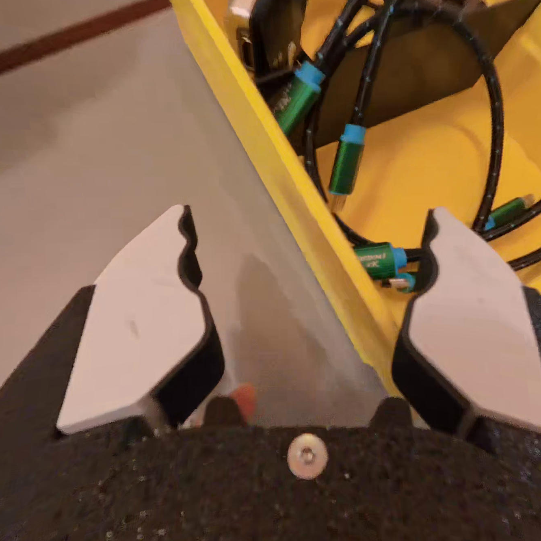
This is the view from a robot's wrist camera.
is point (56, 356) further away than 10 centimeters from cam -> no
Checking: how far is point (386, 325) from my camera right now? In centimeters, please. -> 9.4 centimeters or so.
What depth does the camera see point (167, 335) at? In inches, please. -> Roughly 3.0 inches.
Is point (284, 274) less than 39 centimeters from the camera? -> yes
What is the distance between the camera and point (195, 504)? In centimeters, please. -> Maybe 5.0 centimeters.
